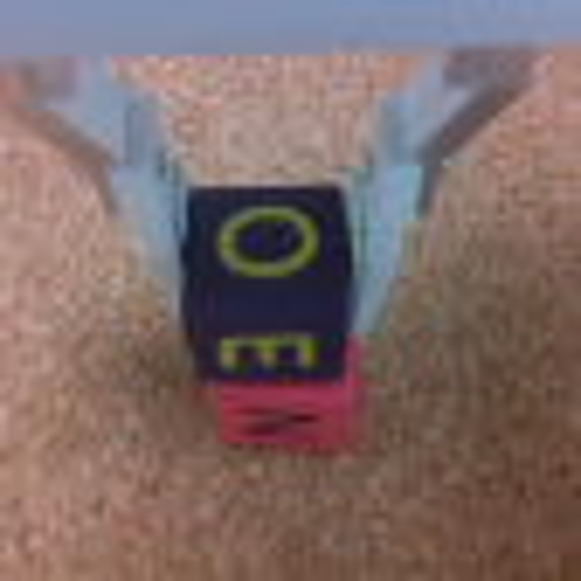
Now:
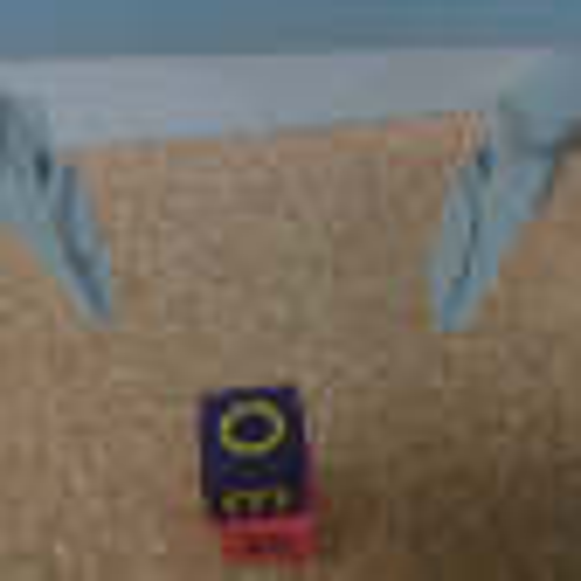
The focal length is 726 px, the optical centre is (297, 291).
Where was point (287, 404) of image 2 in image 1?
[324, 212]
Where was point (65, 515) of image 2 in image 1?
[10, 370]
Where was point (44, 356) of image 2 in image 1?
[1, 171]
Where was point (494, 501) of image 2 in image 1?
out of view
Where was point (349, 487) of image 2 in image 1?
[399, 362]
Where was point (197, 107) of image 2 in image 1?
out of view
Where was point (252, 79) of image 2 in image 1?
out of view
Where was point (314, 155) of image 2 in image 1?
out of view
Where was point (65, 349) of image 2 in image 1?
[29, 165]
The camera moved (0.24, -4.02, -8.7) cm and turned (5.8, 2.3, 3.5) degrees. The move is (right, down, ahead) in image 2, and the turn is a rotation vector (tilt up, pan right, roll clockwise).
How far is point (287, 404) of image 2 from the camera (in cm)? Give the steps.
Same point in image 1: (324, 212)
Lens distortion: small
Corrected for the turn = (324, 212) rotated by (-5.8, -2.3, -3.5) degrees = (292, 285)
Shift in y = 285 - 404 = -119 px
Pixels from centre = 285 - 291 = -6 px
Depth = (focal length * move down - pixels from centre * move ahead) / shift = (726 * (-4.02) - (-6) * (-8.7)) / (-119) = (-2918.52 - 52.2) / (-119) = -2970.72 / (-119) = 25.0 cm
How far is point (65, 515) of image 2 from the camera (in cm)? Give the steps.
Same point in image 1: (10, 370)
Lens distortion: small
Corrected for the turn = (10, 370) rotated by (-5.8, -2.3, -3.5) degrees = (-22, 466)
Shift in x = -22 - 65 = -87 px
Pixels from centre = -22 - 297 = -319 px
Depth = (focal length * move right - pixels from centre * move ahead) / shift = (726 * 0.24 - (-319) * (-8.7)) / (-87) = (174.24 - 2775.3) / (-87) = -2601.06 / (-87) = 29.9 cm
